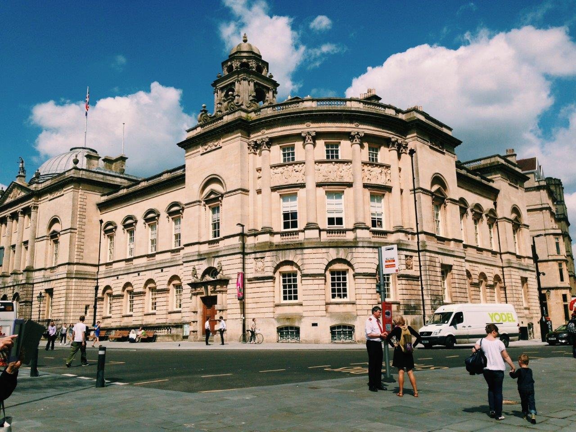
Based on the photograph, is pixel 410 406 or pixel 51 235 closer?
pixel 410 406

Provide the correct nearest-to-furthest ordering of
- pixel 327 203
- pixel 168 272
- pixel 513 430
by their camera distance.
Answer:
pixel 513 430 → pixel 327 203 → pixel 168 272

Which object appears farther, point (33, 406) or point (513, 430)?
point (33, 406)

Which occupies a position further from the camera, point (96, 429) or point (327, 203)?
point (327, 203)

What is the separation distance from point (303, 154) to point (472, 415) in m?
28.8

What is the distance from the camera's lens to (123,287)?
4878 centimetres

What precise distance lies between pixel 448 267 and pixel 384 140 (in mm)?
11463

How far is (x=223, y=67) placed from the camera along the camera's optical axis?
48281 mm

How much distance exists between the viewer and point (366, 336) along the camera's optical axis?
488 inches

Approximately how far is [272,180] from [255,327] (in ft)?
34.9

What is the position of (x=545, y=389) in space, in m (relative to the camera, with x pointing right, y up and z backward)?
(6.21, -4.18, -12.00)

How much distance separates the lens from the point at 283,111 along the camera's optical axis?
36531mm

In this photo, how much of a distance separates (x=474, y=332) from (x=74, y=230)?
39.9 m

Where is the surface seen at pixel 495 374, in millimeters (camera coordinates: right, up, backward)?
(3594, -2751, -8633)

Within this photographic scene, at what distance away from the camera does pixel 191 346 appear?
32.8 meters

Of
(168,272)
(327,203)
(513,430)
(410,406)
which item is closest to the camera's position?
(513,430)

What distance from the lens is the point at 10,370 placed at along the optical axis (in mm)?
5125

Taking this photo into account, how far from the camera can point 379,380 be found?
460 inches

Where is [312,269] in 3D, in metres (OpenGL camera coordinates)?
(1.63, -3.62, -33.78)

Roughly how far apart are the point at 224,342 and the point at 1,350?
30890mm

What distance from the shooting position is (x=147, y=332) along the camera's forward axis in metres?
41.0

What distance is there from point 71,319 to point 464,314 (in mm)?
37944

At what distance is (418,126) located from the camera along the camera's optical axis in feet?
127
